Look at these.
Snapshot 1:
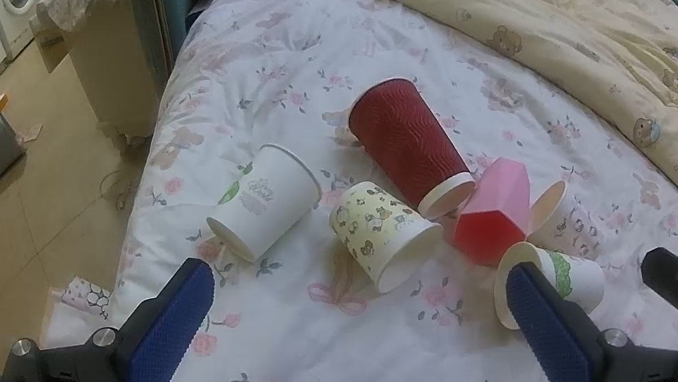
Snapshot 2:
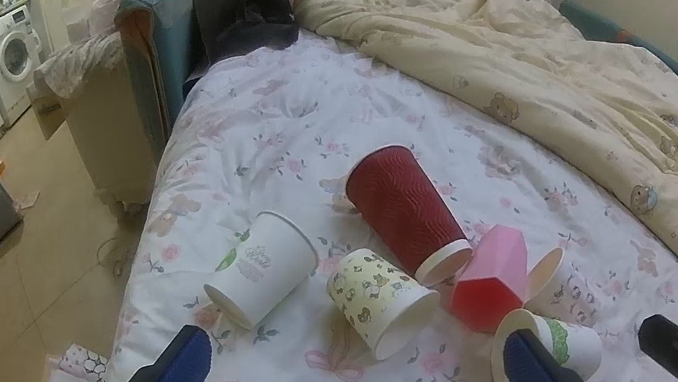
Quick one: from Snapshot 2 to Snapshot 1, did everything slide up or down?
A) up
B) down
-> A)
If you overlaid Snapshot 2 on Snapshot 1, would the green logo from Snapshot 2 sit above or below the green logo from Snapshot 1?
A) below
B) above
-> A)
